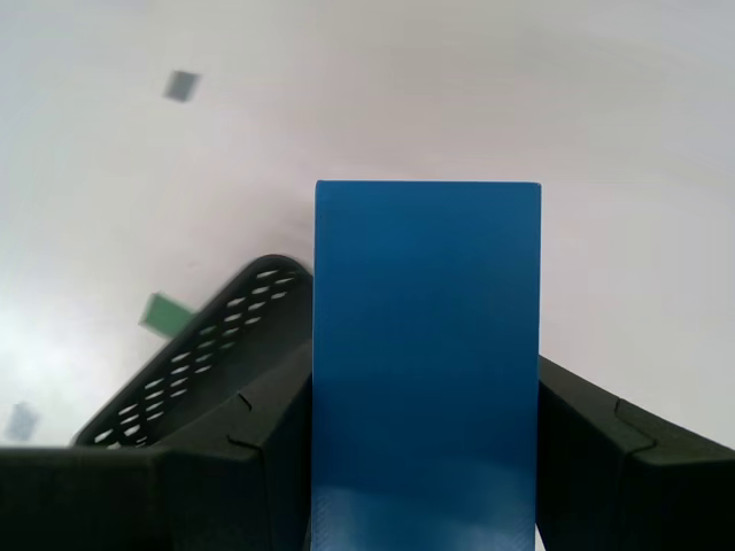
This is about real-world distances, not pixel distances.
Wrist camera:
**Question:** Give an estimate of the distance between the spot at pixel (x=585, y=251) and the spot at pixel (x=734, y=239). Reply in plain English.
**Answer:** Approximately 8.0 cm.

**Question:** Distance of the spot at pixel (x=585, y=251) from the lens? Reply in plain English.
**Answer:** About 25.9 cm from the camera.

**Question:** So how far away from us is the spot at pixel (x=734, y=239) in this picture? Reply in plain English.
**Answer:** Roughly 24.9 cm.

